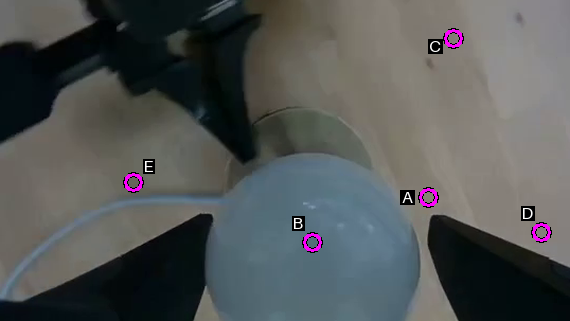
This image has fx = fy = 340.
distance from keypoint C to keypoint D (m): 0.157
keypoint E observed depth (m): 0.222
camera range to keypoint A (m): 0.239
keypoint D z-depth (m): 0.249
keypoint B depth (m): 0.091
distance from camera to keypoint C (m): 0.230
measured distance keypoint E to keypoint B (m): 0.168
